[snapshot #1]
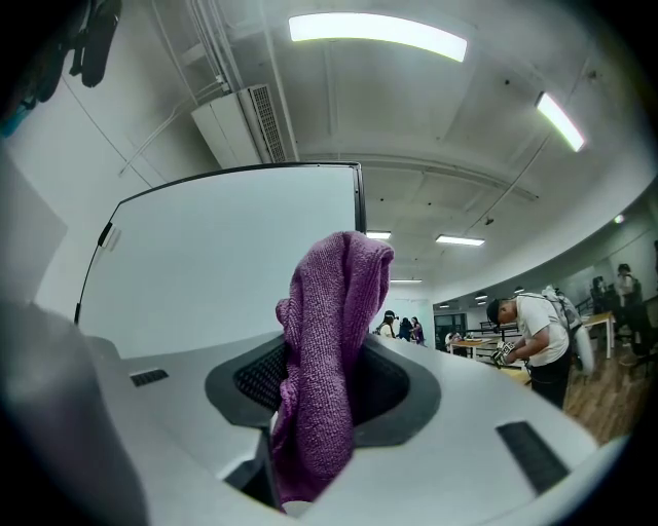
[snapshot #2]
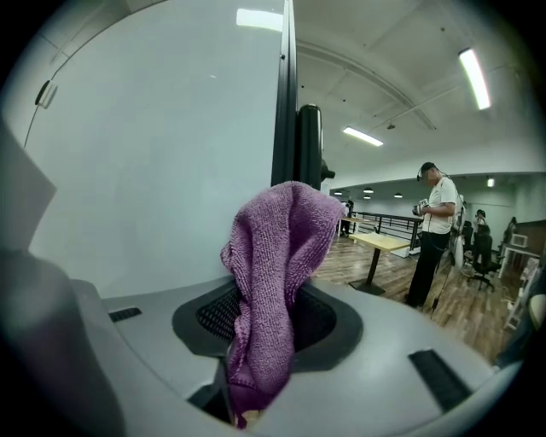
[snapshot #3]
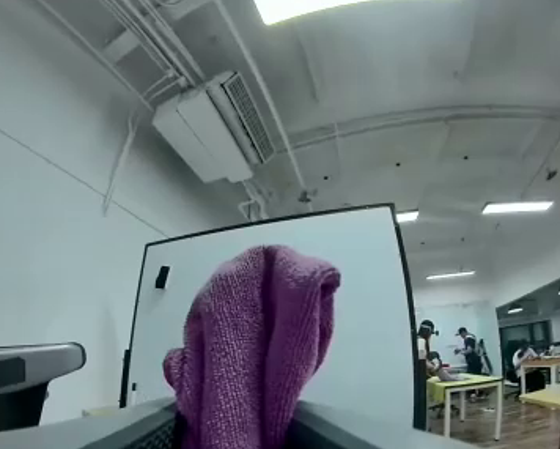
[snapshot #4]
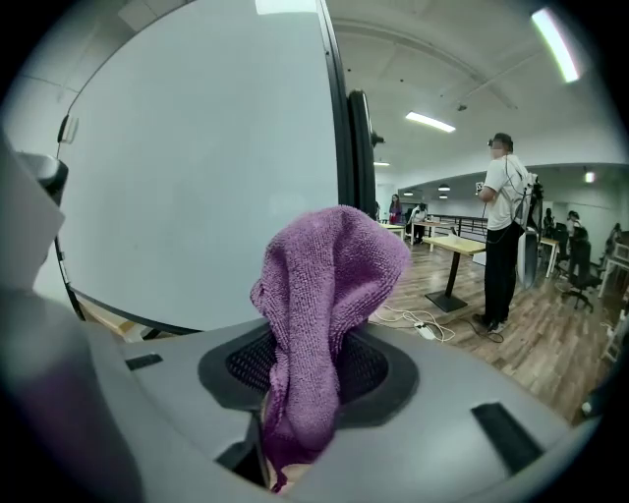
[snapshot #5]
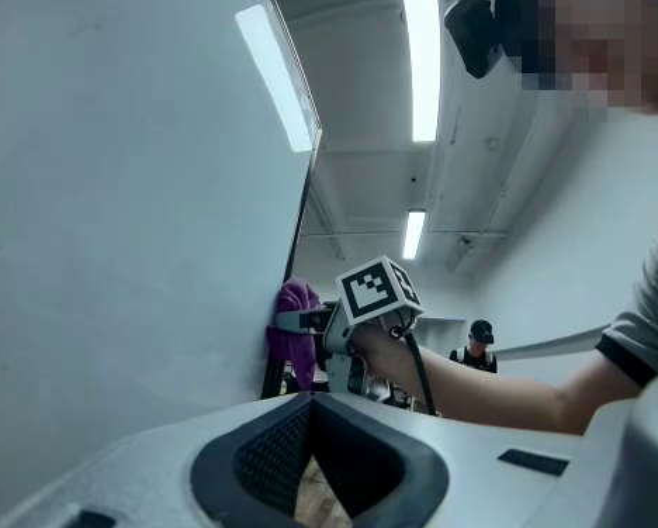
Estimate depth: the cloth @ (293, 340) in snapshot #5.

About 11.3 inches from the camera.

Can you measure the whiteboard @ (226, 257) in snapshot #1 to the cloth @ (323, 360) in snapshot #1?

Looks like 10.7 inches.

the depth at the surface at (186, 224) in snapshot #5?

Around 6.5 inches.

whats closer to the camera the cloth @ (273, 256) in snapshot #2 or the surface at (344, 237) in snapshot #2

The cloth @ (273, 256) in snapshot #2, it seems.

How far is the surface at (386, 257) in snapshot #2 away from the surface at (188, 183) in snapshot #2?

Just about 158.8 inches.

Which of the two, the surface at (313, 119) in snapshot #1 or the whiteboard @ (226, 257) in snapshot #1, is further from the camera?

The surface at (313, 119) in snapshot #1, I'd say.

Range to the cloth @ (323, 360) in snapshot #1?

Roughly 2.8 inches.

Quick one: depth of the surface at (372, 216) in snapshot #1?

The camera is 136.6 inches from the surface at (372, 216) in snapshot #1.

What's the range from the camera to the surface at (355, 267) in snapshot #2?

Maybe 83.0 inches.

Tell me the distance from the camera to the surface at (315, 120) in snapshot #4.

Estimated at 5.6 inches.

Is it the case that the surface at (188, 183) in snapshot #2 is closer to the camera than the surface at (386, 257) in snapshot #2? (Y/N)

Y.

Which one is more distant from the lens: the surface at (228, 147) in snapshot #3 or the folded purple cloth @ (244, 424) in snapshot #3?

The surface at (228, 147) in snapshot #3, it's more distant.

